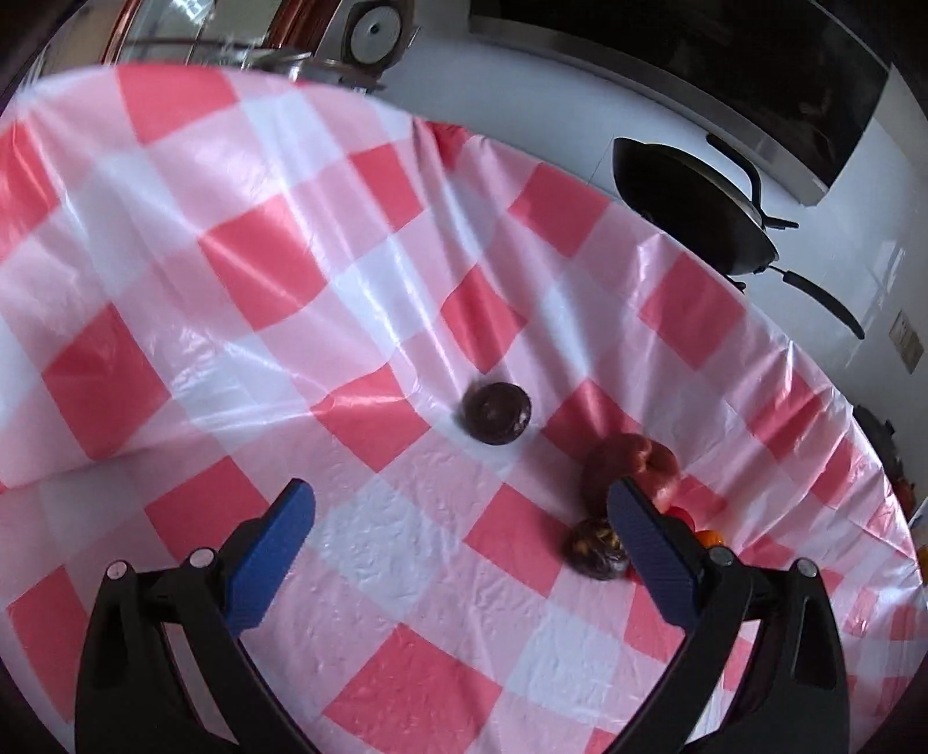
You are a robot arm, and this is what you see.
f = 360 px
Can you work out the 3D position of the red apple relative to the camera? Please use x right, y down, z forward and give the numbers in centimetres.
(9.6, 5.0, 19.9)
